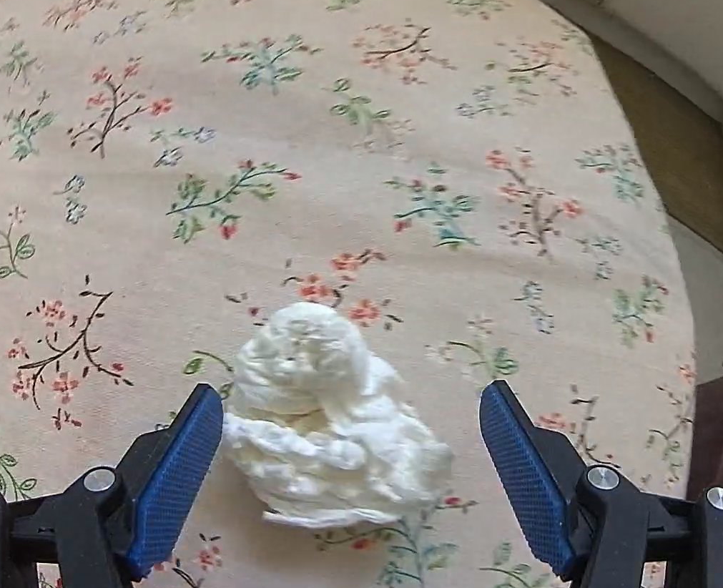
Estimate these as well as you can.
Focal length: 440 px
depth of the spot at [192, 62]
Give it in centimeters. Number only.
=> 18.3
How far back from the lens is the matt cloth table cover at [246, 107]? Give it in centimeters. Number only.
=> 18.0
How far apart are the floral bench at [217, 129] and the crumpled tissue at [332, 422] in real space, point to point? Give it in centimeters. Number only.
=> 13.1
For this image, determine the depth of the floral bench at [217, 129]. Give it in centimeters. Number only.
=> 17.4
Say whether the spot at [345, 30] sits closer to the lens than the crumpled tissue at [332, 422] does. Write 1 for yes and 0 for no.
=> 0
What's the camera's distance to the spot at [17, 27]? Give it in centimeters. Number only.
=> 17.5
